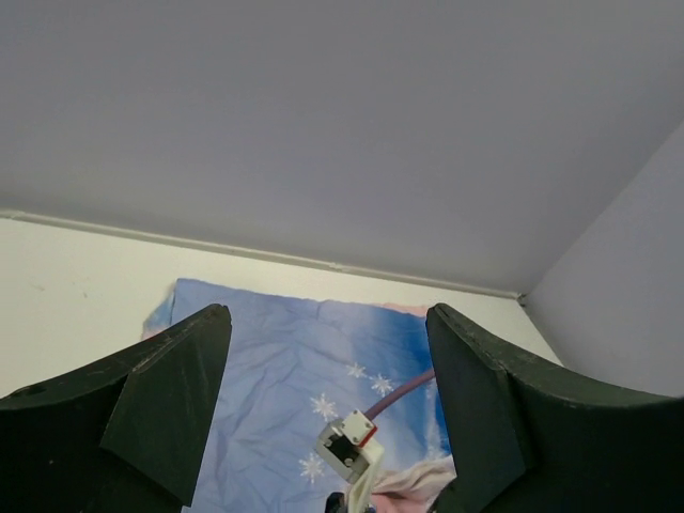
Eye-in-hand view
Estimate how far the spot at pixel x=243, y=217 lies from the spot at pixel x=590, y=296 in the physical scene. In centimeters, please.
~77.6 cm
Which is further off, the spot at pixel x=488, y=193 or the spot at pixel x=478, y=355?
The spot at pixel x=488, y=193
Is it more than 200 cm from the camera to the spot at pixel x=304, y=270? True or false?
False
The spot at pixel x=284, y=439 is how far from the spot at pixel x=304, y=270? In centimeters, please.
~34.8 cm
how far apart the spot at pixel x=361, y=421 and the spot at pixel x=488, y=193
In centimeters, please.
~64.6 cm
Say whether the spot at pixel x=284, y=439 sits closer to the lens than the spot at pixel x=361, y=421 does. True or false?
False
Looking at this photo, what's the depth of the spot at pixel x=243, y=217? In centimeters, please.
~74.0 cm
